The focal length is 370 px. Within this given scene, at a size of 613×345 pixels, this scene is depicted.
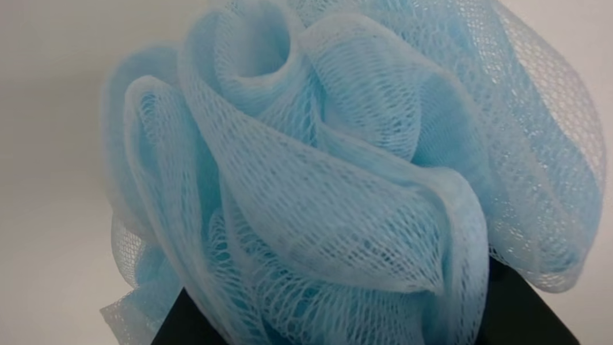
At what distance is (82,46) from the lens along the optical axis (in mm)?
149

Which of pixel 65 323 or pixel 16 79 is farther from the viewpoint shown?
pixel 65 323

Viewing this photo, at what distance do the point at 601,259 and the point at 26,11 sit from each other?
0.283 meters

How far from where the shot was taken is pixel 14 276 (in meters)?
0.182

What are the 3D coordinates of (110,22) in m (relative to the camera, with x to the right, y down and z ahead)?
(-0.077, -0.059, 0.146)

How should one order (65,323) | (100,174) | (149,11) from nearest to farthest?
1. (149,11)
2. (100,174)
3. (65,323)

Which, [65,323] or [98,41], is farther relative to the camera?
[65,323]

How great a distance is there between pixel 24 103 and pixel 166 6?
0.074 metres

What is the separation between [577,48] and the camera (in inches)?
6.03

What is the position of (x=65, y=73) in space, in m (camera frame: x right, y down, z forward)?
(-0.098, -0.040, 0.152)

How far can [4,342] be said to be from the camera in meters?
0.195

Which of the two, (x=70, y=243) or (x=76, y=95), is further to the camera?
(x=70, y=243)

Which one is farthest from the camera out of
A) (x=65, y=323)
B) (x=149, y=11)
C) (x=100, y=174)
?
(x=65, y=323)

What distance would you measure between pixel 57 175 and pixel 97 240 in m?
0.035

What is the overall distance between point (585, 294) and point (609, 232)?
37mm

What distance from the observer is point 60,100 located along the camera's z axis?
0.509 feet

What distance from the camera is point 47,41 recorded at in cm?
14.8

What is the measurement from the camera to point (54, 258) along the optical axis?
0.590 feet

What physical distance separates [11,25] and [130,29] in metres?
0.046

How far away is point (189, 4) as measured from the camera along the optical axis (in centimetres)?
14.5

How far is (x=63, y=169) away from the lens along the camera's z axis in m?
0.165

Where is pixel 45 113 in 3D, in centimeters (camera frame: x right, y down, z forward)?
(-11.1, -2.5, 15.7)
